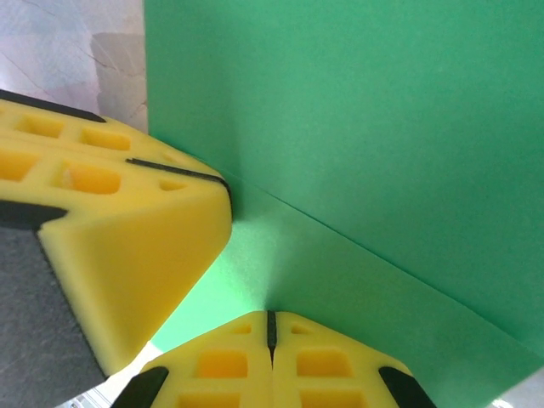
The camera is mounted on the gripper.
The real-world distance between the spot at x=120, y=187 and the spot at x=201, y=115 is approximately 3 cm.
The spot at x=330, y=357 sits 7 cm from the camera.
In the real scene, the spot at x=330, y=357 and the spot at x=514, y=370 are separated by 3 cm, point to point.
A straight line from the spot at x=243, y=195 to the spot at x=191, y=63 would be 3 cm long.
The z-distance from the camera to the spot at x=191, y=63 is 7 cm.
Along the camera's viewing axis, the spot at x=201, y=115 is 8 cm out.
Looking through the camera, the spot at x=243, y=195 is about 8 cm away.
